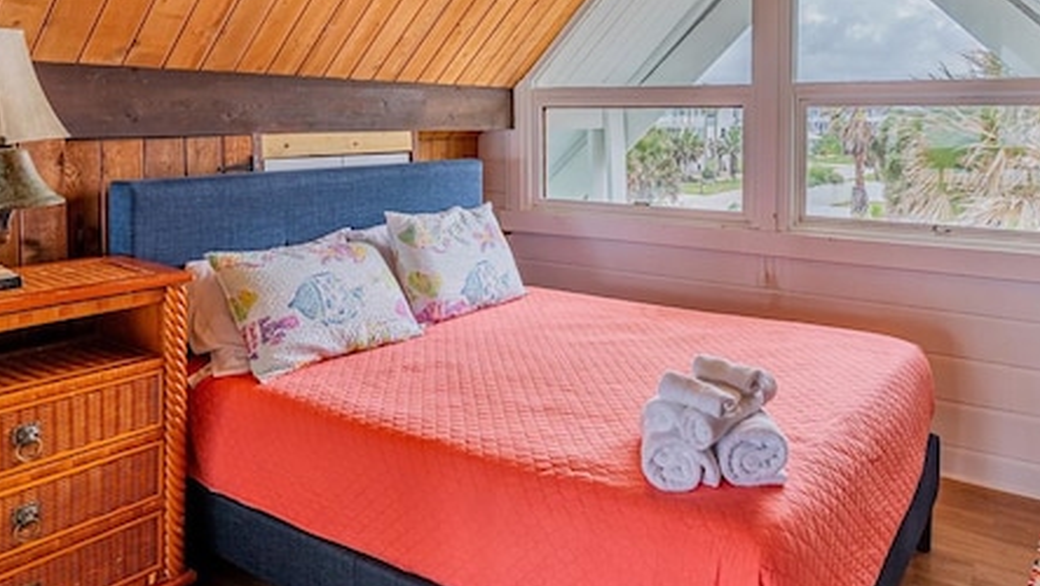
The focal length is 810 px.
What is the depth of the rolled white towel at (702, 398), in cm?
177.0
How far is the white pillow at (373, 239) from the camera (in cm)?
325.7
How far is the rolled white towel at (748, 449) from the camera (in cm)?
170.5
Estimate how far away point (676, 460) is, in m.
1.71
